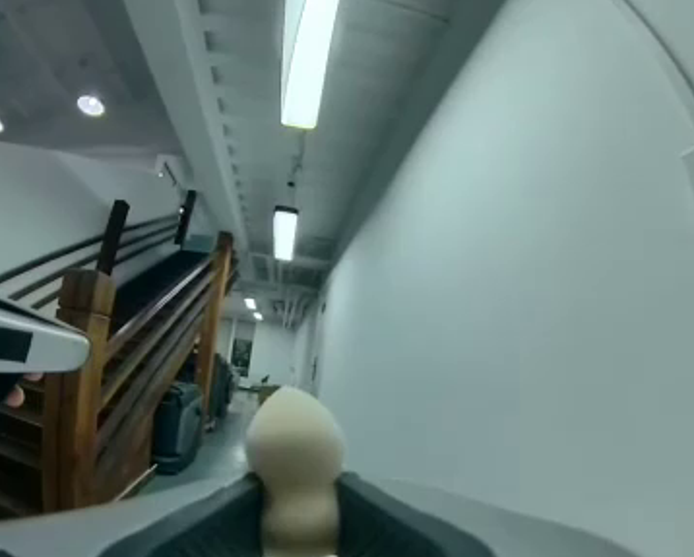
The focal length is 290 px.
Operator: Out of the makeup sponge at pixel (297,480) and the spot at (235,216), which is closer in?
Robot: makeup sponge at pixel (297,480)
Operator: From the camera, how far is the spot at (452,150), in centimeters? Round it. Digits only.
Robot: 103
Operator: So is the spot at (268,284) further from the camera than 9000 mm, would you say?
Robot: No
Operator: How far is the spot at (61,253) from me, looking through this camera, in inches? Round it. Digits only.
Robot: 79
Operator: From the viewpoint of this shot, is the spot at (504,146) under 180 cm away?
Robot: Yes
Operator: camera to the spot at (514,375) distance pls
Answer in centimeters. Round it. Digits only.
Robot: 57
